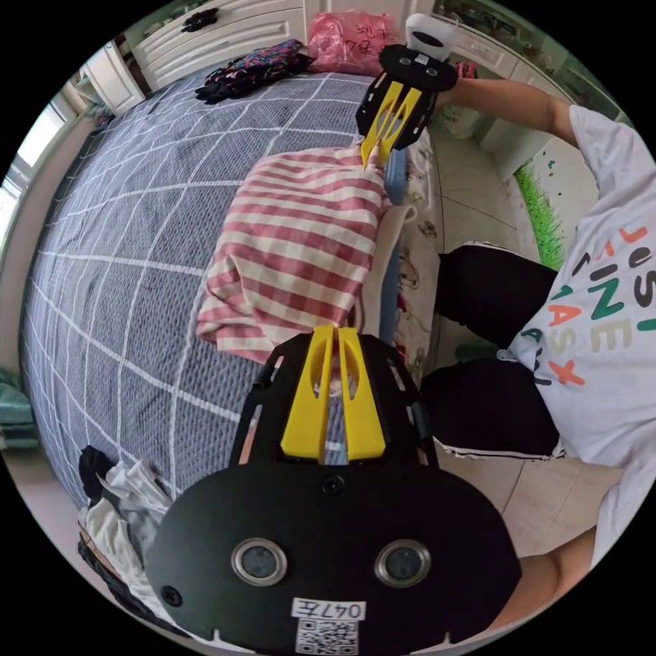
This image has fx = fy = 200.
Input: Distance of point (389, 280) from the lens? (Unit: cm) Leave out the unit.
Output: 24.7
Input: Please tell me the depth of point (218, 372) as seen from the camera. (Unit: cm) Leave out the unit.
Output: 24.4
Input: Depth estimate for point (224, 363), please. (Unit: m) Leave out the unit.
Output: 0.245
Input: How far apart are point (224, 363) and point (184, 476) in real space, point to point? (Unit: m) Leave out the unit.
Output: 0.204
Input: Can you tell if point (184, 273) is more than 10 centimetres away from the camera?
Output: Yes.
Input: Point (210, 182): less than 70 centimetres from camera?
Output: Yes.
